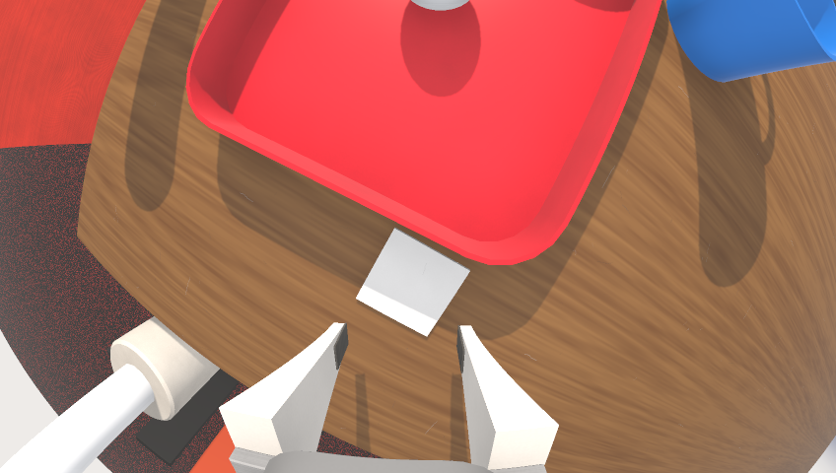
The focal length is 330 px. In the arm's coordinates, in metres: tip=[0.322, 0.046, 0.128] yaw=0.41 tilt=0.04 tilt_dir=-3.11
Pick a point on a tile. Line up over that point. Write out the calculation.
Tile: pixel (412, 282)
Where the gripper would land: (407, 309)
Offset right in the image ≈ 0.003 m
Offset up in the image ≈ 0.017 m
Image right, in the arm's axes = (cos(yaw), sin(yaw)) = (cos(0.41), sin(0.41)) = (0.917, 0.399)
Image up, in the arm's axes = (-sin(yaw), cos(yaw)) = (-0.399, 0.917)
Move = offset right × image right + offset up × image up = 0.003 × (0.917, 0.399) + 0.017 × (-0.399, 0.917) = (-0.004, 0.017) m
Goal = tip + move = (0.322, 0.046) + (-0.004, 0.017) = (0.318, 0.063) m
Distance to move = √((-0.004)² + 0.017²) = 0.017 m
Lined up before the move (within 0.02 m)? 0.017 < 0.02, so yes
